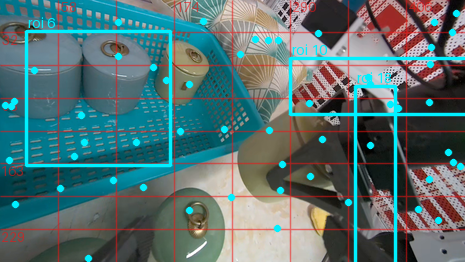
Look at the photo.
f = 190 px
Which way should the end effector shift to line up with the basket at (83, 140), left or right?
Left
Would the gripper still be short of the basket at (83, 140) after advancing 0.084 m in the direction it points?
Yes
